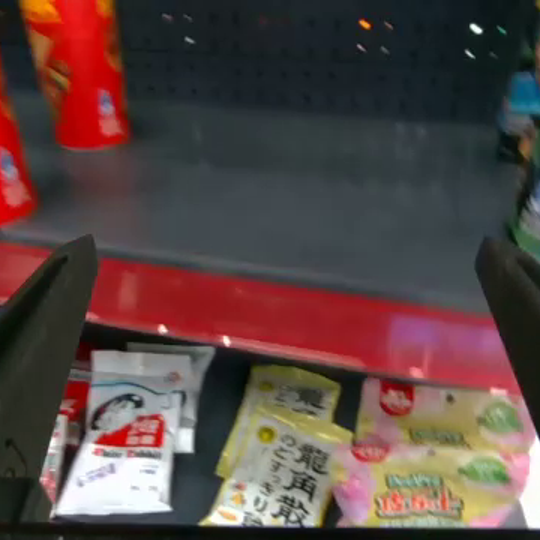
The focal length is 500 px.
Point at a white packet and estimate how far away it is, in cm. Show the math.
Pixel: (119, 479)
Edges: (112, 513), (136, 352)
Size in pixels = sqrt((136 - 112)**2 + (513 - 352)**2) = 163 px
Physical size ~ 21.0 cm
Distance = focal length * physical size / size in pixels = 500 * 21.0 / 163 = 64.4 cm
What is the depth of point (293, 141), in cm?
45.8
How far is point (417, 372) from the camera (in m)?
0.27
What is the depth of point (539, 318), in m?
0.10
